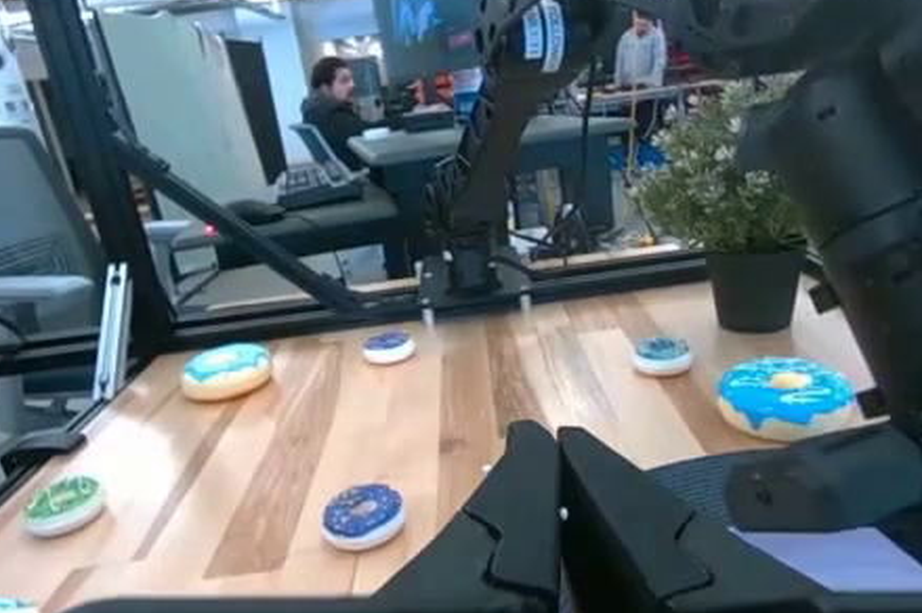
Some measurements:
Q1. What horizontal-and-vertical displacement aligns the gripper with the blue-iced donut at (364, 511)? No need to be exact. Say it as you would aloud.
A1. left by eight centimetres / down by eighteen centimetres

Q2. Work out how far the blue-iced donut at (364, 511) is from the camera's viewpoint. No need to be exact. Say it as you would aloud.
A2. forty centimetres

